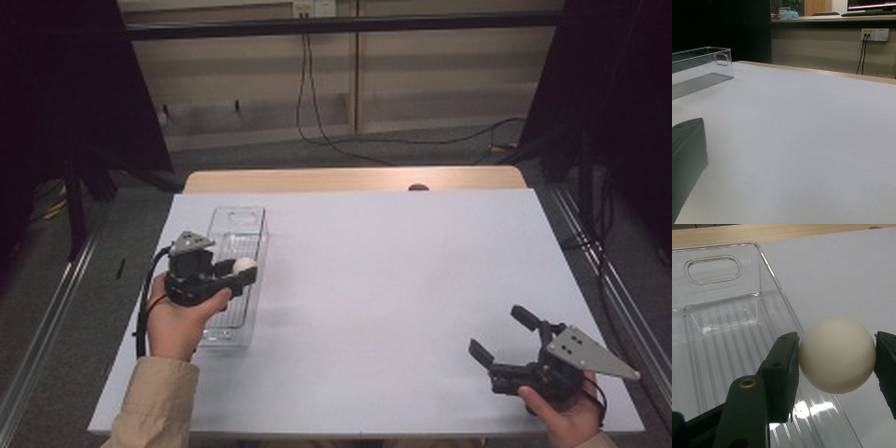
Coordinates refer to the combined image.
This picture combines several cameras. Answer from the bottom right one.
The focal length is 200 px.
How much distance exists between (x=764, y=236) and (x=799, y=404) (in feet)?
1.060

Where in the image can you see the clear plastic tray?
(705, 336)

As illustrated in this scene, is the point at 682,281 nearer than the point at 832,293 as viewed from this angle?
Yes

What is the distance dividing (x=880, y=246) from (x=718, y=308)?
31.5 centimetres

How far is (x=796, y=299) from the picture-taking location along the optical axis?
0.919ft

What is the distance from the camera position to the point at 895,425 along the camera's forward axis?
0.614ft

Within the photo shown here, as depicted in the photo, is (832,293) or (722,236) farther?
(722,236)

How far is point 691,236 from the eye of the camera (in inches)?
15.08

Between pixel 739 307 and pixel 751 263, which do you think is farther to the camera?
pixel 739 307

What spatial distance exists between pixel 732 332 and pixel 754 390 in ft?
0.612

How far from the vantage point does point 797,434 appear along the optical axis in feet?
0.609

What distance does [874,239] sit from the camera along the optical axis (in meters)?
0.378

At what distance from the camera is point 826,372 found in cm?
8.5

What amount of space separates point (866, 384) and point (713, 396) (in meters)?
0.157

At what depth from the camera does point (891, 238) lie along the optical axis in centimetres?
38.4

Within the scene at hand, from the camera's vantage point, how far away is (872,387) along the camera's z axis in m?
0.209

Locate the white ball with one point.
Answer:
(836, 353)

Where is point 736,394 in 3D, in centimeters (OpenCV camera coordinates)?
(-1.5, 1.8, 6.7)

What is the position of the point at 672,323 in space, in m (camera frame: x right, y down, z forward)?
(-0.125, -0.014, 0.253)
